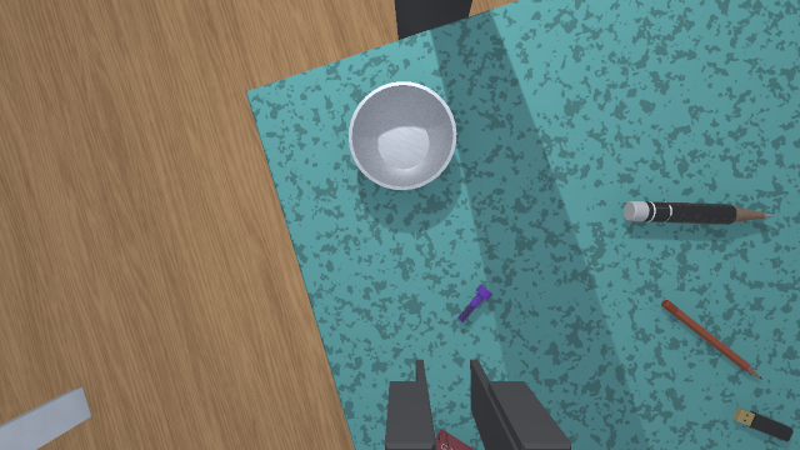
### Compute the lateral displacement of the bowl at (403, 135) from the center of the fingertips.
For the bowl at (403, 135): 2.0 cm to the left.

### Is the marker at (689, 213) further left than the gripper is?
no

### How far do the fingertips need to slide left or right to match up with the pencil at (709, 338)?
26.1 cm to the right, more or less.

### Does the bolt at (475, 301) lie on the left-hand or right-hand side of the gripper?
right

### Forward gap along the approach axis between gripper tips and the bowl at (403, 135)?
Something like 17.0 cm.

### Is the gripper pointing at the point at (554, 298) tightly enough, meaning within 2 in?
no

